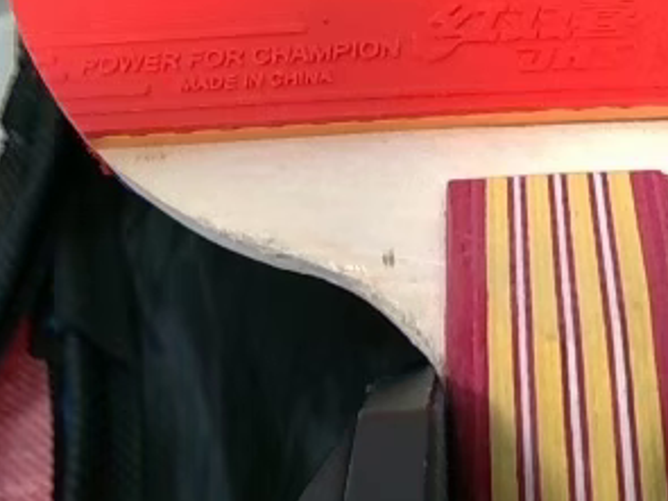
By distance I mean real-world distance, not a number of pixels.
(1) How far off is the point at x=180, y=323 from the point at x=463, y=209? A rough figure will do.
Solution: 5 cm.
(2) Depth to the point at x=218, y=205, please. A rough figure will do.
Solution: 11 cm.
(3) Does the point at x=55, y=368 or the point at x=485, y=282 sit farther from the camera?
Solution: The point at x=55, y=368.
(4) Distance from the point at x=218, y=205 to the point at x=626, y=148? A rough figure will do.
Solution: 5 cm.
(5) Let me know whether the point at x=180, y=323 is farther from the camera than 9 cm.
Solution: Yes.
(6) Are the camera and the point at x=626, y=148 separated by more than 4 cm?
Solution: Yes.
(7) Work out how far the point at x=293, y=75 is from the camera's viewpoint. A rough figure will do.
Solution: 11 cm.
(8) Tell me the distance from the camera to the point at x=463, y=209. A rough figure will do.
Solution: 10 cm.
